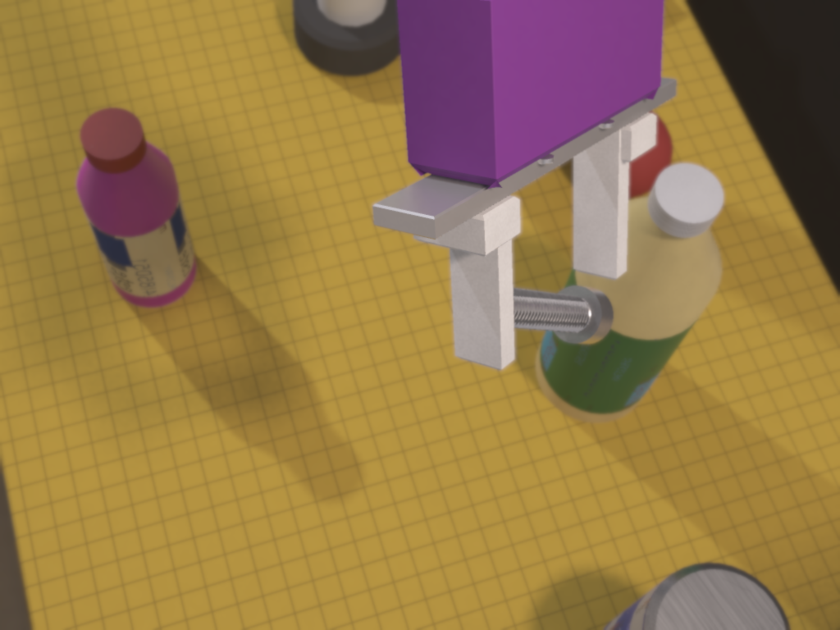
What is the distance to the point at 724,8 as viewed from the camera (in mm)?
1434

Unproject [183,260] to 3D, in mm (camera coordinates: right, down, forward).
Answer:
(-134, -31, 645)

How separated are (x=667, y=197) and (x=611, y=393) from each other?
158 millimetres

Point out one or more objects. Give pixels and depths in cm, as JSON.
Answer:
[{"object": "bottle", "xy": [641, 300], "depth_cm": 52.5}]

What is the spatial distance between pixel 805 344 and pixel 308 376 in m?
0.302

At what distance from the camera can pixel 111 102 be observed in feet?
2.386

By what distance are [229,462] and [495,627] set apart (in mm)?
172

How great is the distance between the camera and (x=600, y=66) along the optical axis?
31.0cm

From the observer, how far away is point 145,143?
558mm

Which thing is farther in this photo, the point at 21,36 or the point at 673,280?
the point at 21,36

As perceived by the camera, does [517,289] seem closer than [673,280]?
Yes

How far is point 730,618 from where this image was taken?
1.621 ft

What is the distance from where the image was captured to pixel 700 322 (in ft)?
2.267

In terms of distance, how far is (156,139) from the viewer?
71.8 centimetres

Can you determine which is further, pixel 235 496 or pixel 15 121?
pixel 15 121

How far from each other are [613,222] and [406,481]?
0.313 metres

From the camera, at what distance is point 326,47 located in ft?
2.370

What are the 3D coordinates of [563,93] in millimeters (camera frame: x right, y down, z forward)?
(38, -58, 296)
